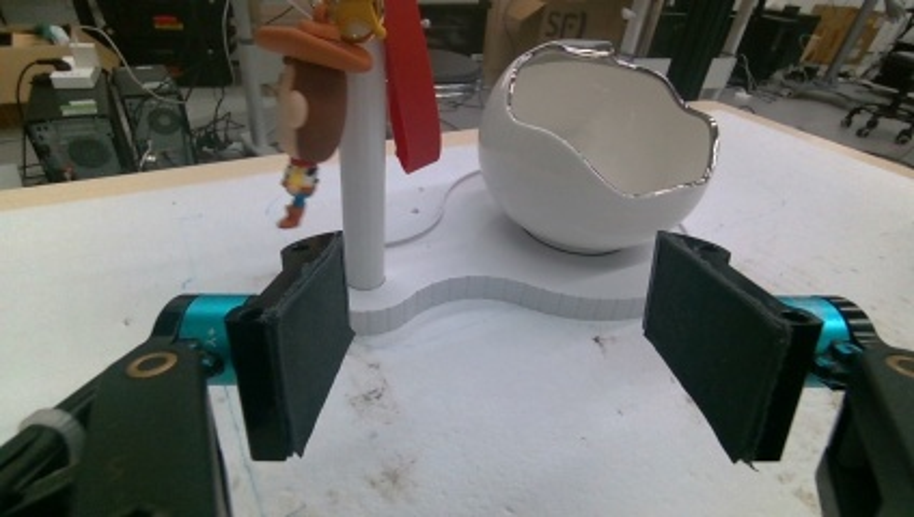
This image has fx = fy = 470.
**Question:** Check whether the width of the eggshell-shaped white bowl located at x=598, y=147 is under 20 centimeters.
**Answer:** Yes

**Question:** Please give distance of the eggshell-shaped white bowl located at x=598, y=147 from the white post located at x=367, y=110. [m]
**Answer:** 0.196

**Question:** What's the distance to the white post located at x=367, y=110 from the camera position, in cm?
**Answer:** 19.3

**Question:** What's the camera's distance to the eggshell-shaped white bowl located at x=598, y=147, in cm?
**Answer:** 33.2

